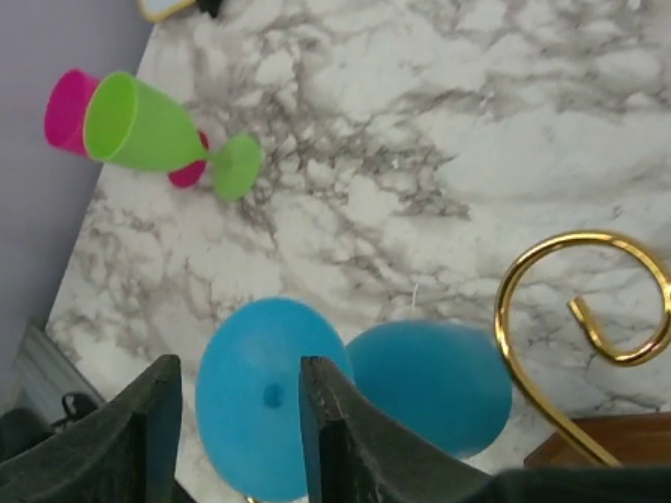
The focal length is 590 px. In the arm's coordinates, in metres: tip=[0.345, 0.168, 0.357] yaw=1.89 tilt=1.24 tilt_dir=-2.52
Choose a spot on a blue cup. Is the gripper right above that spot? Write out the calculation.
Blue cup: pixel (437, 377)
Where the gripper would land: (509, 400)
Offset right in the image ≈ -0.020 m
Offset up in the image ≈ 0.011 m
Image right, in the arm's axes = (cos(yaw), sin(yaw)) = (cos(1.89), sin(1.89)) = (-0.314, 0.949)
Image up, in the arm's axes = (-sin(yaw), cos(yaw)) = (-0.949, -0.314)
Move = offset right · image right + offset up · image up = -0.020 · (-0.314, 0.949) + 0.011 · (-0.949, -0.314) = (-0.004, -0.022) m
Goal = tip + move = (0.345, 0.168) + (-0.004, -0.022) = (0.341, 0.146) m
Distance to move = √((-0.004)² + (-0.022)²) = 0.022 m
Lined up (within 0.02 m)? 0.022 ≥ 0.02, so no
